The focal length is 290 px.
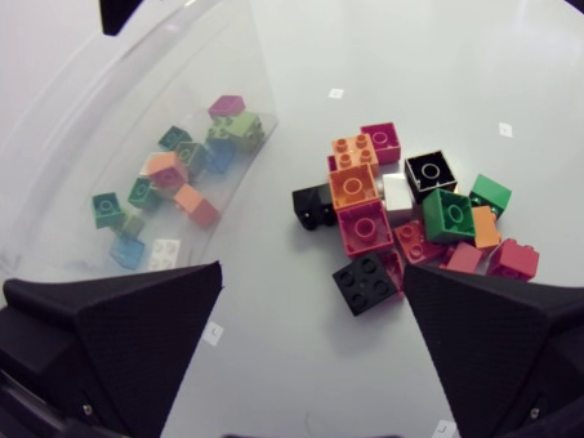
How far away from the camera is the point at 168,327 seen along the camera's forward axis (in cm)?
7.0

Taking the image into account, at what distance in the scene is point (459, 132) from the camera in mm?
247

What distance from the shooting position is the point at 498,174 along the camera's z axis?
0.217 metres

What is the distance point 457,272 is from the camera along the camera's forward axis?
0.077m

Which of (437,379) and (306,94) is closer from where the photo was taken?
(437,379)

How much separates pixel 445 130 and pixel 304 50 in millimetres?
239

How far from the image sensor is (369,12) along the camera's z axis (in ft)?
1.281

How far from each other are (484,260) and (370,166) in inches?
4.65

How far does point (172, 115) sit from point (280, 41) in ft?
1.038

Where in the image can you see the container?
(54, 153)

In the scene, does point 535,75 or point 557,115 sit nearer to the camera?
point 557,115

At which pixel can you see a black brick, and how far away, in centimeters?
(365,284), 17.4 centimeters

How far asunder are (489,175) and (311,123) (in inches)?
7.49

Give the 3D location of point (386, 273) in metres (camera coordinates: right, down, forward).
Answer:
(0.057, 0.034, 0.170)

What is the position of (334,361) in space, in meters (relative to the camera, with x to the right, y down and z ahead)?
(0.030, 0.105, 0.196)

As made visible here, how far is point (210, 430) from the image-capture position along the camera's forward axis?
0.191 m

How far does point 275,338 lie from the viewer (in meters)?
0.215

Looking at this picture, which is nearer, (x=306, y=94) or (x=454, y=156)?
(x=454, y=156)

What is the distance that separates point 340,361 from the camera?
195mm
